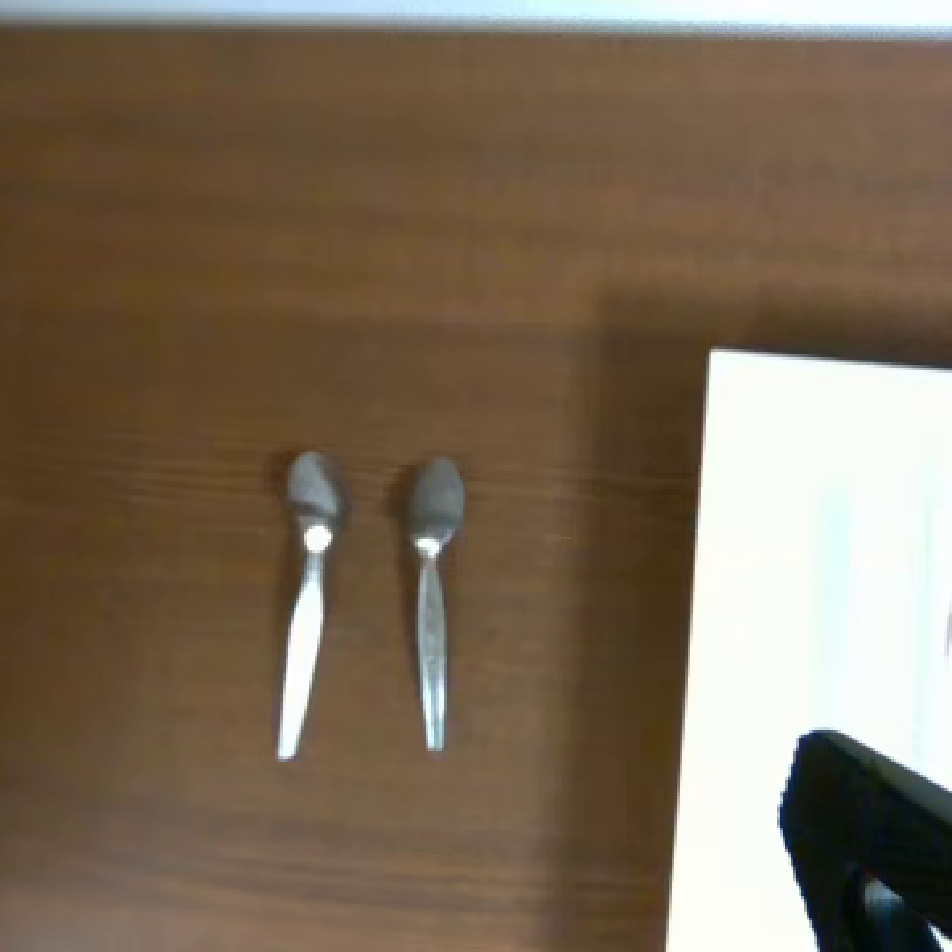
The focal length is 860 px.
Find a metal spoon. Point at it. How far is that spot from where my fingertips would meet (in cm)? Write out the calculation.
Where the fingertips would meet: pixel (377, 782), depth ≈ 9.5 cm
Metal spoon: pixel (440, 490), depth ≈ 39.0 cm
Forward = object depth - fingertip depth = 39.0 - 9.5 = 29.5 cm
Right of the fingertips ≈ 2.5 cm
Down from the fingertips ≈ -2.8 cm
Straight-line distance = √(forward² + right² + down²) = √(29.5² + 2.5² + (-2.8)²) = 29.7 cm
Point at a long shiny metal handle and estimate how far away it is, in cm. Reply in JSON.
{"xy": [310, 604], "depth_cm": 38.9}
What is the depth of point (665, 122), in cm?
40.9
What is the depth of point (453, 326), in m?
0.406
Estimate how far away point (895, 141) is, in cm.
40.1
